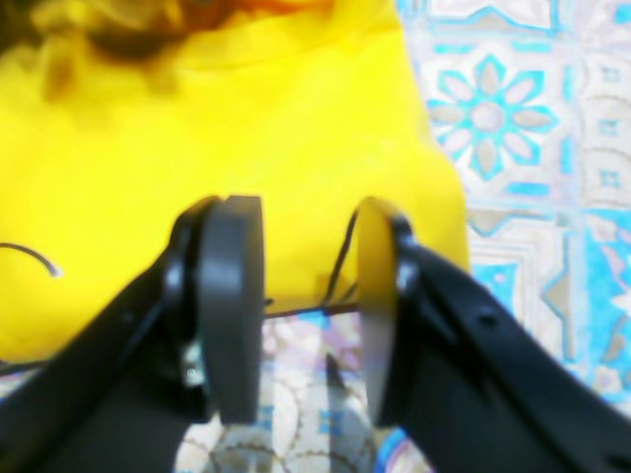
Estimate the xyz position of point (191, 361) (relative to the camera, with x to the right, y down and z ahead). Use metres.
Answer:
(-0.021, 0.021, 0.090)

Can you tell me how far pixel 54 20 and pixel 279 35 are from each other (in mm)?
104

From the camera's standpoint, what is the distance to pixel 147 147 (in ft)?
0.765

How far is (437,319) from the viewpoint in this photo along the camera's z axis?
0.277ft

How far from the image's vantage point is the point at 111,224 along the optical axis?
0.216 metres

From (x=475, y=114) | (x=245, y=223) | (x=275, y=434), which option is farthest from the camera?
(x=475, y=114)

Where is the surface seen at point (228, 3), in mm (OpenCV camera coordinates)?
(-41, -109, 257)

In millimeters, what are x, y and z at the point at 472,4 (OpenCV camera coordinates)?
(82, -121, 288)

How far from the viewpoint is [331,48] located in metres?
0.260

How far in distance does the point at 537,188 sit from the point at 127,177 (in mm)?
186

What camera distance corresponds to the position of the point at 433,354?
0.085 meters

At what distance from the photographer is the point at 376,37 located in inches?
10.42

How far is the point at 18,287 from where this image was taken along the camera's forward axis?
0.204 metres

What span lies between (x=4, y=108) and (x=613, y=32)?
0.987 feet

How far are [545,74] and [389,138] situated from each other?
0.100 m

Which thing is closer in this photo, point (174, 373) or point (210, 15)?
point (174, 373)

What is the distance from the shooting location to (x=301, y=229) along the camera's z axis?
21.1cm

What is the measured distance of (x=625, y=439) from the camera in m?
0.058

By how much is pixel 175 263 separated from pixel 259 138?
0.512ft

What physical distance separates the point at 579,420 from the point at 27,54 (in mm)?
266

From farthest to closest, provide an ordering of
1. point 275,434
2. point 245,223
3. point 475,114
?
1. point 475,114
2. point 275,434
3. point 245,223

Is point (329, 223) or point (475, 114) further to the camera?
point (475, 114)

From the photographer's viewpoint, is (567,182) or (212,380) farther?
(567,182)
